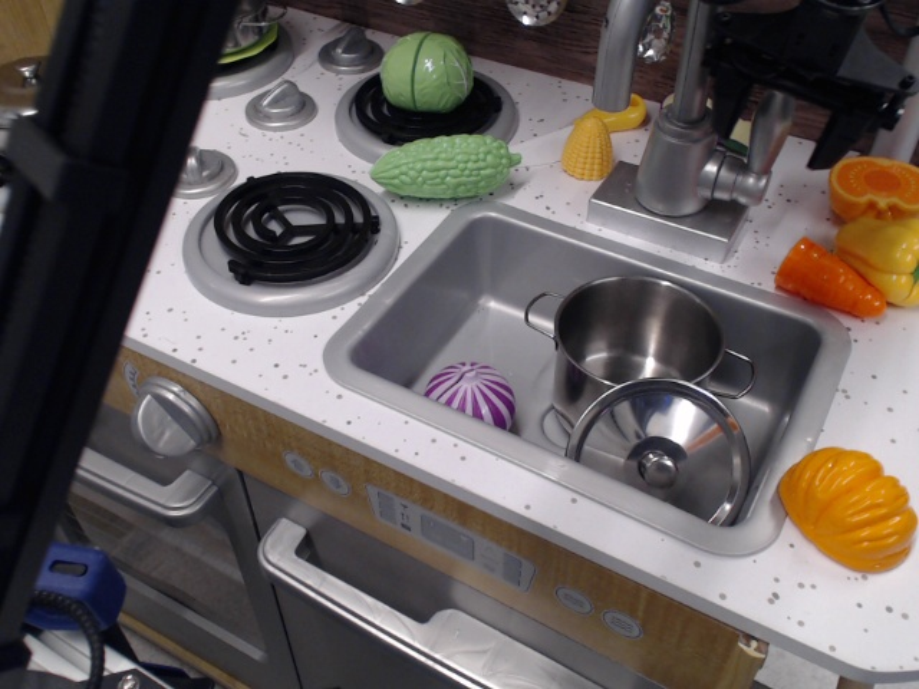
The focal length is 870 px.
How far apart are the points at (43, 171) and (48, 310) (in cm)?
2.5
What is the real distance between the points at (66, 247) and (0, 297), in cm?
2.1
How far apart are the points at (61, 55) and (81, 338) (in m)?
0.052
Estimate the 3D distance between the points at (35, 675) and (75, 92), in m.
0.196
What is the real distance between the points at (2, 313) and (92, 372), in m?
0.020
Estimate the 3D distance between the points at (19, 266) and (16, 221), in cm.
0.8
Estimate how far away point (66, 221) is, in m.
0.152
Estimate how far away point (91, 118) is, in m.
0.149
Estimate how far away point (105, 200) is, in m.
0.156
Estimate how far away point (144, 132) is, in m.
0.155
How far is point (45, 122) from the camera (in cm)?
15.7
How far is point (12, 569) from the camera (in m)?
0.184
